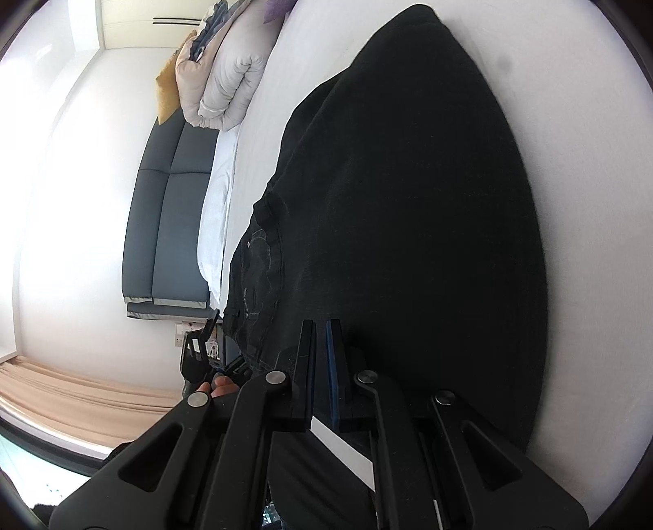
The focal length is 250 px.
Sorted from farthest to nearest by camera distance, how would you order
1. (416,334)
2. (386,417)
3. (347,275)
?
(347,275) > (416,334) > (386,417)

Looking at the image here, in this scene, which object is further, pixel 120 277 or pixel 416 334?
pixel 120 277

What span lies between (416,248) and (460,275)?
0.02 meters

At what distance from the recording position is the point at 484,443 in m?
0.05

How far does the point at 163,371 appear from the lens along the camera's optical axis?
1669mm

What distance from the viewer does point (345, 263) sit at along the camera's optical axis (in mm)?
145

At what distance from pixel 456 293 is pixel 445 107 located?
82 mm

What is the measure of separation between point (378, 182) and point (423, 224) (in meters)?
0.03

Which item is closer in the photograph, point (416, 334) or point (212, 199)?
point (416, 334)

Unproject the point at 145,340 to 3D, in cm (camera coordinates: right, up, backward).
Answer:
(-140.4, -55.5, -160.1)

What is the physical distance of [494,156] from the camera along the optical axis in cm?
7.3

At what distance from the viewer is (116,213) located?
4.718ft

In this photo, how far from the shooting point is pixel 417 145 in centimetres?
10.2

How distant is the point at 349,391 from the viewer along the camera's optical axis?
80 millimetres

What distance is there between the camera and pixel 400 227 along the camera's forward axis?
0.11 metres

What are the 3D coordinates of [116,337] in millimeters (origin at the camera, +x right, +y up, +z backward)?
(-1647, -537, -1481)

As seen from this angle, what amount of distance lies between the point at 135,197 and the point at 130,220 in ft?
0.57
